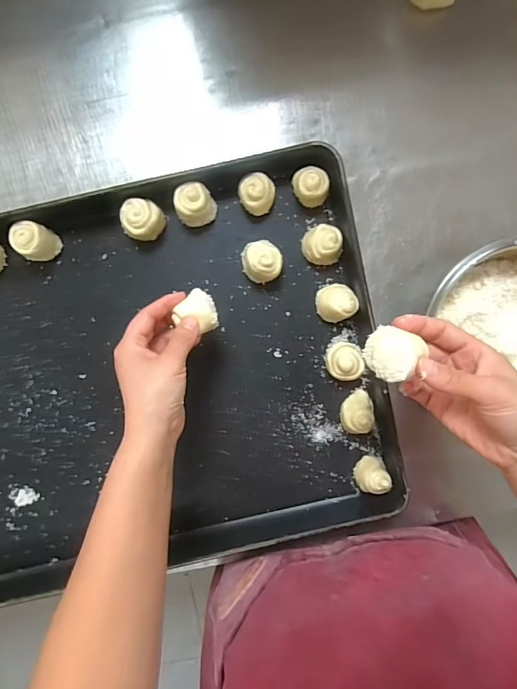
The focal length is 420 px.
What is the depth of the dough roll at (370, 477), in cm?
47.3
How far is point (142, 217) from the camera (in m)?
0.424
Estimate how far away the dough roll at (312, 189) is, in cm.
44.6
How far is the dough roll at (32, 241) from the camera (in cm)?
44.2
